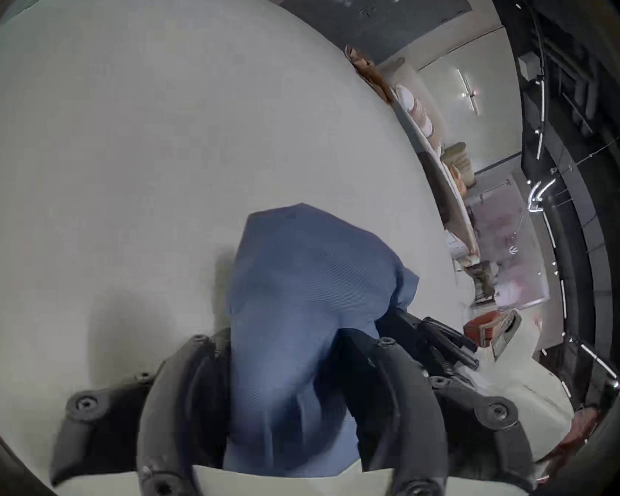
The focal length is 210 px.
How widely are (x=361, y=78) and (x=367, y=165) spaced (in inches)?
28.48

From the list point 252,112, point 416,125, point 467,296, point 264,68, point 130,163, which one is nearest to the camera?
point 130,163

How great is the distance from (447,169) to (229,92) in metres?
4.78

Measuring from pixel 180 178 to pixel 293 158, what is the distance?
0.11 m

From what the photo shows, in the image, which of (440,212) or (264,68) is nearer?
(264,68)

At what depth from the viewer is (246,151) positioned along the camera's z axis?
143 millimetres

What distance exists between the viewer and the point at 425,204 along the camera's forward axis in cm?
53.6

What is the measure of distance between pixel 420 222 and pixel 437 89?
11.253 ft

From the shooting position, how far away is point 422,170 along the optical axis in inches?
29.58

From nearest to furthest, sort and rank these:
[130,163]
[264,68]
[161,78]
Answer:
[130,163] → [161,78] → [264,68]

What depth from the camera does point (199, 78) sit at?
129mm

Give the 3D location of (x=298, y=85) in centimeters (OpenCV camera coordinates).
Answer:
(-1.3, -23.5, 24.5)

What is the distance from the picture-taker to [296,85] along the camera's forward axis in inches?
9.54

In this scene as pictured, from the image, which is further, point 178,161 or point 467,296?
point 467,296

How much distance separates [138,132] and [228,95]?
0.314 ft

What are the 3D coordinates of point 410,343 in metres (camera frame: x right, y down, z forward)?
(0.085, 0.080, 0.154)

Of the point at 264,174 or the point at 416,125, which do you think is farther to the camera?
the point at 416,125

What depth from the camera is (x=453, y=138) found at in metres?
3.17

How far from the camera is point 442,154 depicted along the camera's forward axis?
11.698 ft

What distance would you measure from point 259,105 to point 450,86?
377.8 cm

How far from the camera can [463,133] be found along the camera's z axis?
9.822ft

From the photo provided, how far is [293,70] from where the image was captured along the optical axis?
259 millimetres

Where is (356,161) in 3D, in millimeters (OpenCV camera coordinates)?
(67, -121, 276)
